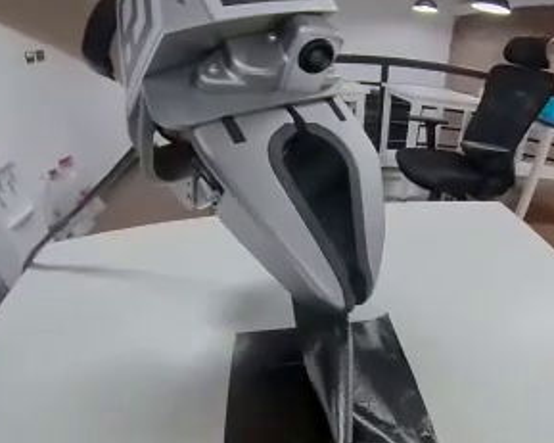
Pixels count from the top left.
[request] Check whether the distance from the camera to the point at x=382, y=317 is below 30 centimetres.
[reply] Yep
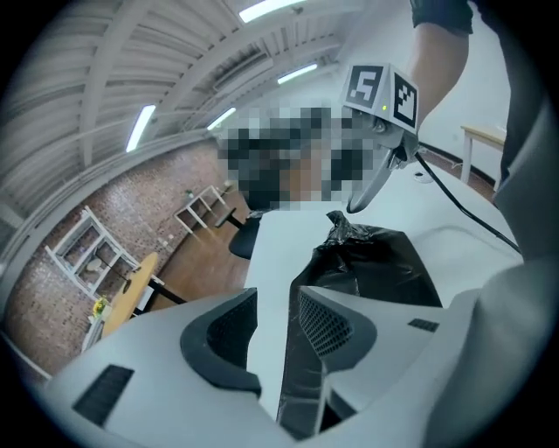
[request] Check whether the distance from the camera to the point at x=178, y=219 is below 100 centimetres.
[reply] Nope
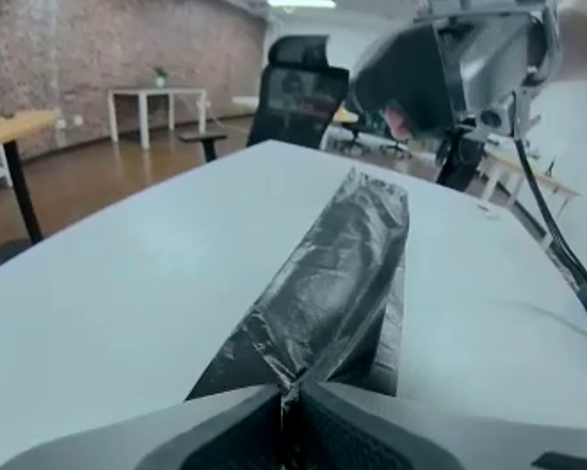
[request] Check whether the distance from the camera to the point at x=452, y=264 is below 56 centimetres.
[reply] Yep
